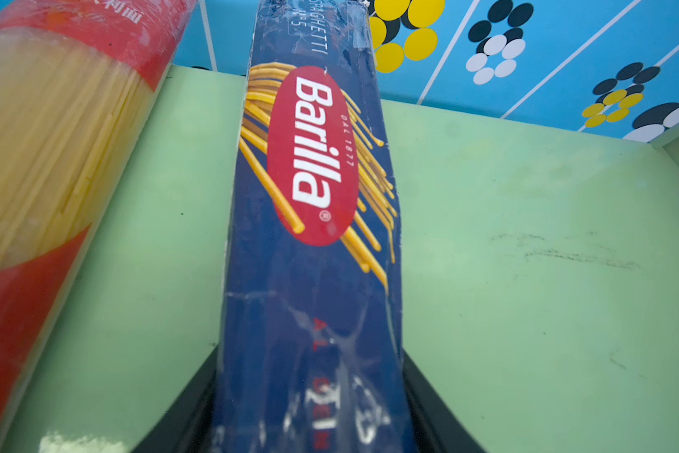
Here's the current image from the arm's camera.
how far left or right do the fingers have to go to be in line with the dark blue barilla pack located at x=309, y=397
In mm, please. Answer: right by 1
